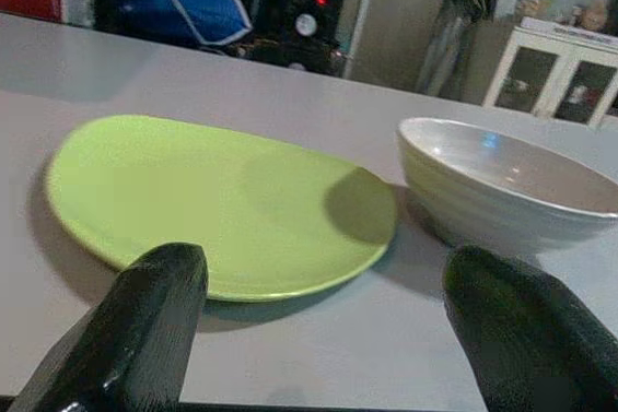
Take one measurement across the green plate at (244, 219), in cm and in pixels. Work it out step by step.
True size: about 19.9 cm
Edges: (48, 173), (383, 252)
Size in pixels = sqrt((383 - 48)^2 + (252 - 173)^2) = 344 px
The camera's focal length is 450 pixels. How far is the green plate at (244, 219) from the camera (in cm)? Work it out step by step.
Depth = focal length * true size / size in pixels = 450 * 19.9 / 344 = 26.0 cm
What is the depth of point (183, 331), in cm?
8.6
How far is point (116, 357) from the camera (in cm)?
6.1
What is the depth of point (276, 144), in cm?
38.7
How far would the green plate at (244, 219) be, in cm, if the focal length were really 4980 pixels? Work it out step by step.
Depth = focal length * true size / size in pixels = 4980 * 19.9 / 344 = 288.1 cm
